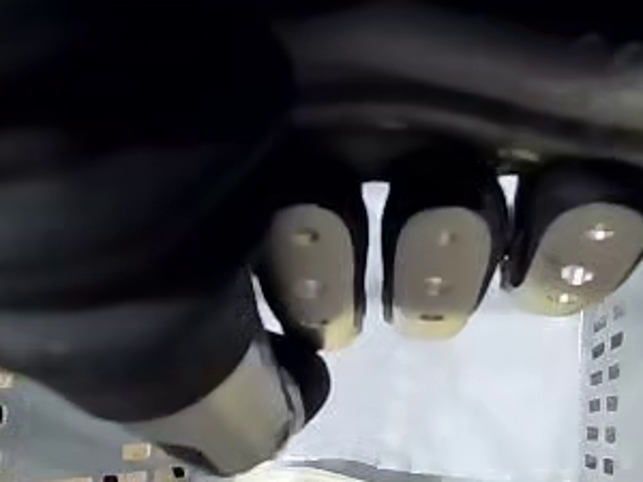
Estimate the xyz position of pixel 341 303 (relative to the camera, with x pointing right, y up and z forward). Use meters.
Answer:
(0.003, -0.010, 0.101)

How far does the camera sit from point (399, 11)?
0.07 m

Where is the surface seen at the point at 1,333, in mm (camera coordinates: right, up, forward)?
(-33, -9, 66)

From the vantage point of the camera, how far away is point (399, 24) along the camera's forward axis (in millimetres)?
68

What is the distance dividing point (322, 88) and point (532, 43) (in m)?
0.02

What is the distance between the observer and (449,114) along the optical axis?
0.247 feet

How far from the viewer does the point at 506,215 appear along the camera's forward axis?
88 mm

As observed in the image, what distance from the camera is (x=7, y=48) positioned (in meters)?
0.05

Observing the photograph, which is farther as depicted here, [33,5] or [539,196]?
[539,196]

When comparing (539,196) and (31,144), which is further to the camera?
(539,196)

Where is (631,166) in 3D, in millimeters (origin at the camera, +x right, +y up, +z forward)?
(37, 9, 80)

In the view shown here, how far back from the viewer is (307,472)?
13.01 inches

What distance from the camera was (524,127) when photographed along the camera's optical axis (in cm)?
7.6

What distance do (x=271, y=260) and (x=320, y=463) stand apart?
0.29 metres

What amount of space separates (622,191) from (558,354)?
11.28 inches

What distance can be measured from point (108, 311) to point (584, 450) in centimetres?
29.1

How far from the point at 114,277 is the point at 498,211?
0.163 feet

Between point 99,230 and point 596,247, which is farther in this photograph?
point 596,247

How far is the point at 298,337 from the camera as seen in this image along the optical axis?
109 mm

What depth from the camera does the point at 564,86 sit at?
0.239ft

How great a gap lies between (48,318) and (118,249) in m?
0.01
